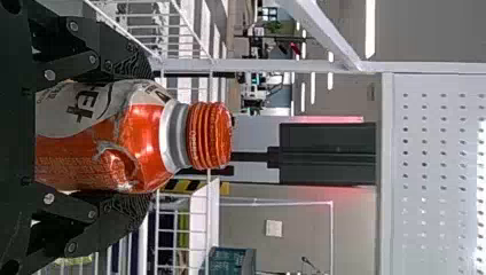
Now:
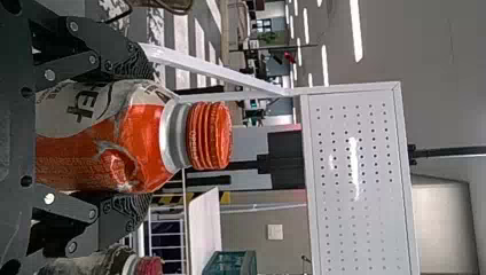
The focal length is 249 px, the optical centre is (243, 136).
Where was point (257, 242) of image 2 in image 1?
[254, 238]
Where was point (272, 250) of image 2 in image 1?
[270, 247]
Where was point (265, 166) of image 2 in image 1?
[275, 160]
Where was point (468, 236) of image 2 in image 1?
hidden
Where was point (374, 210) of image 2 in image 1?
[473, 239]
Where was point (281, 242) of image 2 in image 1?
[279, 239]
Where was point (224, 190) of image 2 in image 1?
[224, 181]
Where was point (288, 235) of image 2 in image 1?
[287, 232]
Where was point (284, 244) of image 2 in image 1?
[283, 242]
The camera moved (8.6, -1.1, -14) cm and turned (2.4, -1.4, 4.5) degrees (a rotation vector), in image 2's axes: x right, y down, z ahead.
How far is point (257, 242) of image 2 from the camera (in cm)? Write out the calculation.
Same point in image 1: (254, 238)
Lens distortion: small
Corrected for the turn = (254, 238) rotated by (-2.4, 1.4, -4.5) degrees = (269, 249)
Shift in x = 269 - 257 = 12 px
Pixels from centre = 269 - 243 = 26 px
Depth = (focal length * move right - pixels from centre * move ahead) / shift = (249 * 8.6 - 26 * (-14)) / 12 = (2141.4 - (-364)) / 12 = 2505.4 / 12 = 208.8 cm
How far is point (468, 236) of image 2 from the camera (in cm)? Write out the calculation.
Same point in image 1: hidden, so can't triangulate
Depth by eye ≈ 188.5 cm
